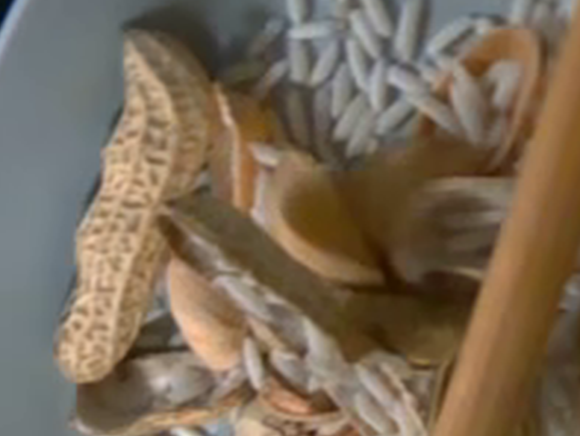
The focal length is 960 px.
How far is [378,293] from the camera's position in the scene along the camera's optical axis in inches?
4.18

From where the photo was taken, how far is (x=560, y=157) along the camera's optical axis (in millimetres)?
87

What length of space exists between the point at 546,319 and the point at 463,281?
0.041ft

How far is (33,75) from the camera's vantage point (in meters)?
0.122

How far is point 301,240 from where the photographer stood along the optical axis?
109mm

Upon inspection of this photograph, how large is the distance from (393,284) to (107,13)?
47 millimetres

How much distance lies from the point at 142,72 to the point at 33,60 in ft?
0.038

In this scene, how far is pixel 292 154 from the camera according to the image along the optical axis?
4.65 inches

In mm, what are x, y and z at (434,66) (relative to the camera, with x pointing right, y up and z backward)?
(17, 18, -112)

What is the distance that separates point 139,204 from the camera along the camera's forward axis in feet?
0.415

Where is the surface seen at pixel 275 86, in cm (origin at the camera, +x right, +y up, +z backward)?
(-0.1, 1.6, -12.3)

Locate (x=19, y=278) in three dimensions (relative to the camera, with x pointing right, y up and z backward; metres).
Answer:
(-0.033, -0.008, -0.134)

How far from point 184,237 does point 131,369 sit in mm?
26

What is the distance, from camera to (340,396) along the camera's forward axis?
110 millimetres

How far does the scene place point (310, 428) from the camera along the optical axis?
0.385 ft

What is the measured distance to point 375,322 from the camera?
104mm

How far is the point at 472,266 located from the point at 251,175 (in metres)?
0.032
